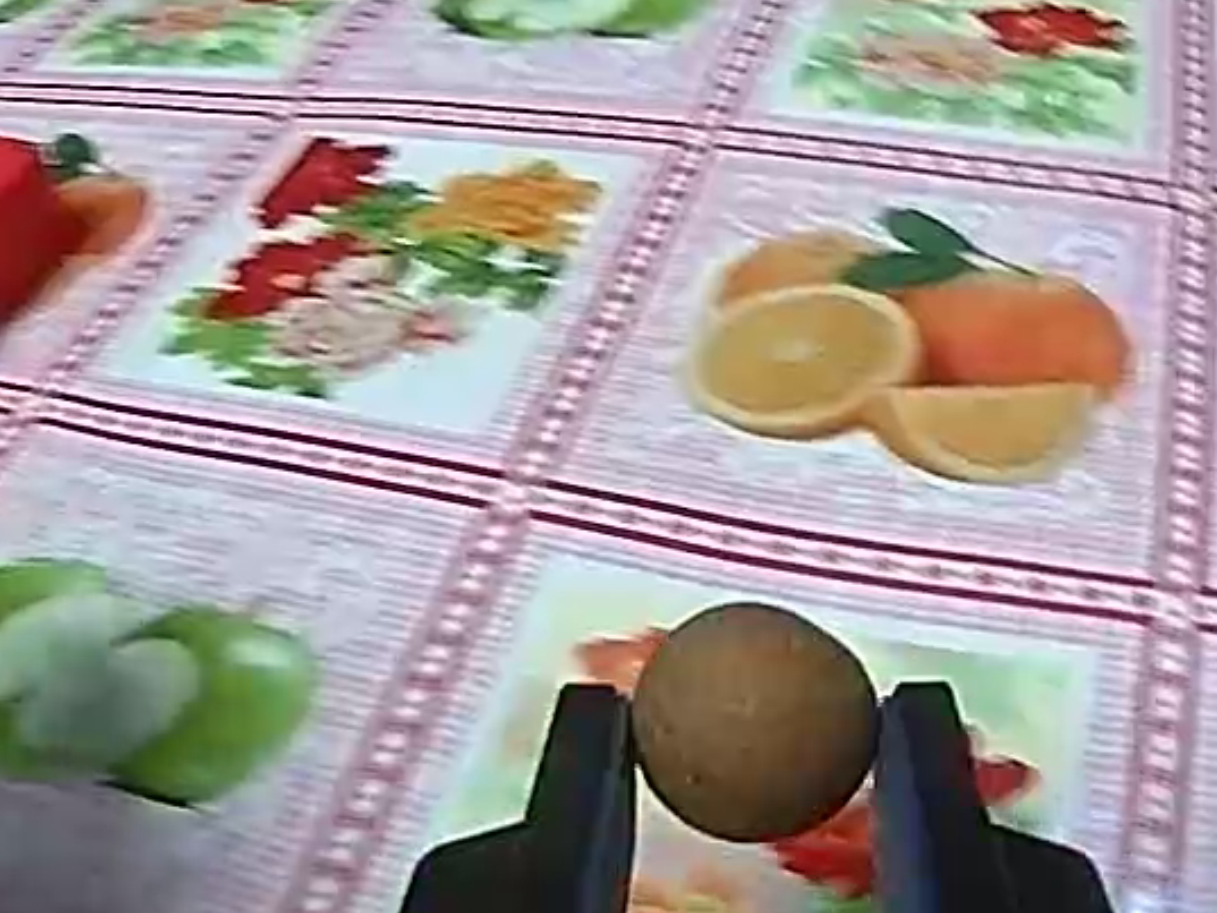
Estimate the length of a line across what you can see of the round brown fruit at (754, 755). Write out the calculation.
Actual size ~ 2.0 cm
Endpoints: (754, 603), (754, 843)
Size in pixels = 843 - 603 = 240 px
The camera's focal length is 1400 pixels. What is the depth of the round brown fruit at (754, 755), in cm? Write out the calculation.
Distance = focal length * actual size / size in pixels = 1400 * 2.0 / 240 = 11.7 cm
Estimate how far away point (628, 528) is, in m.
0.24
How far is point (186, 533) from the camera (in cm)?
23.9
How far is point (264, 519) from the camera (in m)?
0.24
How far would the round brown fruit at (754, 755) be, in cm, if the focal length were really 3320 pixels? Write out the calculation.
Distance = focal length * actual size / size in pixels = 3320 * 2.0 / 240 = 27.7 cm
